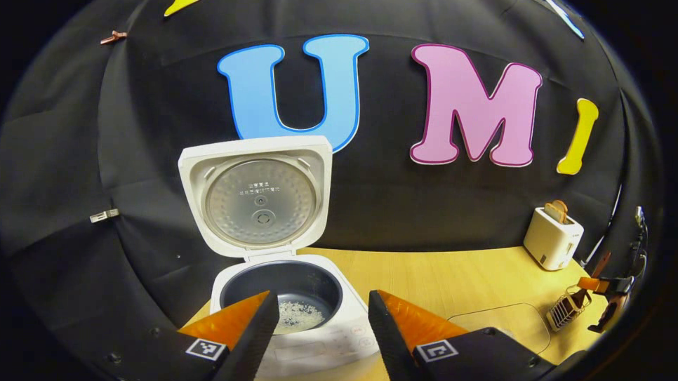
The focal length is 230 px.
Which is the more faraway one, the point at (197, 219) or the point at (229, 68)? the point at (229, 68)
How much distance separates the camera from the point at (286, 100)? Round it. approx. 0.44 m
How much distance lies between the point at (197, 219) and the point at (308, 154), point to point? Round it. approx. 0.22 m
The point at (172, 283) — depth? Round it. approx. 0.58 m
